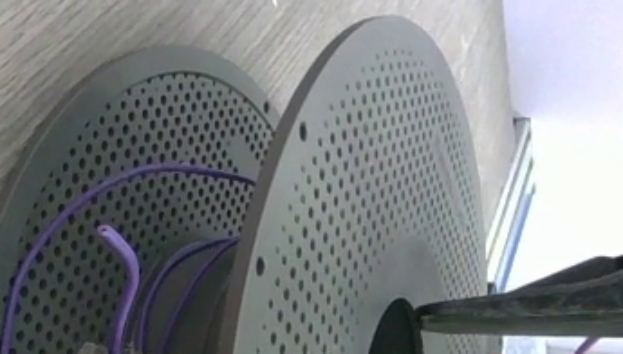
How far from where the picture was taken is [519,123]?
0.76m

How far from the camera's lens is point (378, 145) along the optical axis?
19.3cm

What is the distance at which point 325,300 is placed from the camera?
0.17 m

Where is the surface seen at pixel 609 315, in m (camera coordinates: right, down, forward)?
(0.069, 0.034, 0.202)

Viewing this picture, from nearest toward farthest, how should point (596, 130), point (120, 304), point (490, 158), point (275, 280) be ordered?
1. point (275, 280)
2. point (120, 304)
3. point (490, 158)
4. point (596, 130)

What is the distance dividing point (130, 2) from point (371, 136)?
0.08 meters

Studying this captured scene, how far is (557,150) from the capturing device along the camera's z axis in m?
0.78

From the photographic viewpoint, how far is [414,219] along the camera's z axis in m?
0.22

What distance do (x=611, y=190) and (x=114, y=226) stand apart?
662mm

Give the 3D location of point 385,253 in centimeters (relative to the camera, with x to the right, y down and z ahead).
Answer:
(1.7, 1.9, 20.0)

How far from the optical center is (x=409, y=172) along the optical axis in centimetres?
21.5

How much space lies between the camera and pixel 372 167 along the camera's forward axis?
190 mm

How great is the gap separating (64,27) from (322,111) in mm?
70

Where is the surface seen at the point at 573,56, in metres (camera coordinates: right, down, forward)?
(0.208, -0.096, 0.717)

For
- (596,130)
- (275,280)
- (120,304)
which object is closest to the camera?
(275,280)

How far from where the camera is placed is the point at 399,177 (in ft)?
0.68

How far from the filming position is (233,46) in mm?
268

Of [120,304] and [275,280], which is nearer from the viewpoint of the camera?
[275,280]

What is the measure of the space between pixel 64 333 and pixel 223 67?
0.11 metres

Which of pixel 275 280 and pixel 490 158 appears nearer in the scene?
pixel 275 280

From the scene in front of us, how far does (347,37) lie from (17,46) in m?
0.07

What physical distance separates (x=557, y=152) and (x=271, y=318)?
2.208ft
